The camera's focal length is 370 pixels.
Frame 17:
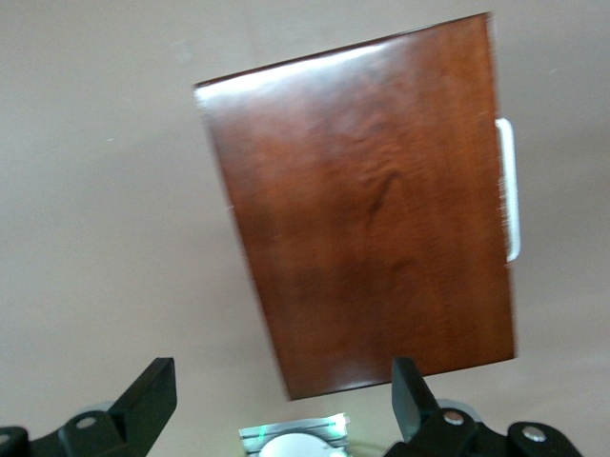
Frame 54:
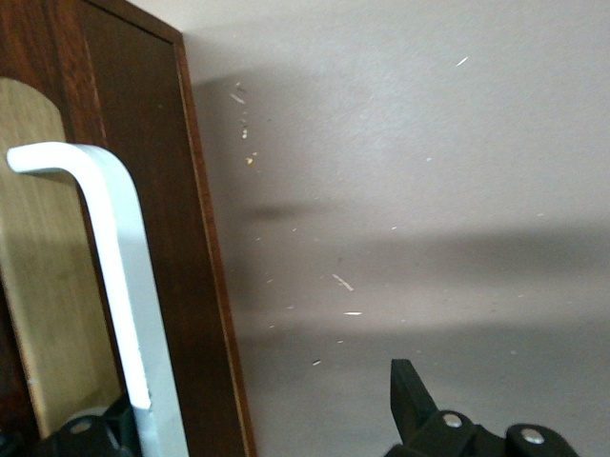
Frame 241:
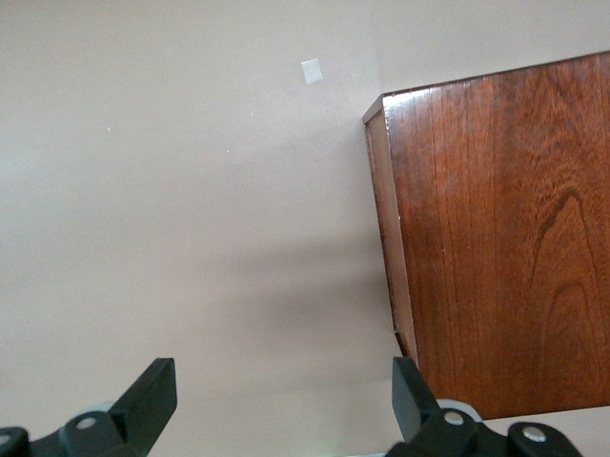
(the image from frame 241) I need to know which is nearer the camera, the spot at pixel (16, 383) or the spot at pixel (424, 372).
The spot at pixel (424, 372) is closer to the camera.
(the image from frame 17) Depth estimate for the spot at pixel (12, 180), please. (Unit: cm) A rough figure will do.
Close to 56 cm.
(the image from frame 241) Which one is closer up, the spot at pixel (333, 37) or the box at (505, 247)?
The box at (505, 247) is closer to the camera.
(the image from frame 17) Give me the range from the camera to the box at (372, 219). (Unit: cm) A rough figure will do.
Estimated at 35 cm.
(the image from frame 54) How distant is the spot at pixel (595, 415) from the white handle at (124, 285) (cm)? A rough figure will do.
approx 27 cm
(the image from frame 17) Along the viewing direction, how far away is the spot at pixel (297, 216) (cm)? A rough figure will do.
35 cm or so.
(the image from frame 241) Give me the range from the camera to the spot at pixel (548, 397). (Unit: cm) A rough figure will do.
I'd estimate 37 cm.
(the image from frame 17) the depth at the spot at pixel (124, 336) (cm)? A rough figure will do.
That's 63 cm.
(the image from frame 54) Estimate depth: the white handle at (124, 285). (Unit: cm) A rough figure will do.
11 cm or so.
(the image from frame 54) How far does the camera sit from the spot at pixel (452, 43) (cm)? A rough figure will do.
20 cm, roughly.
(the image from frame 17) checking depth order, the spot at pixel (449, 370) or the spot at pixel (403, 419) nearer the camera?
The nearer one is the spot at pixel (403, 419).
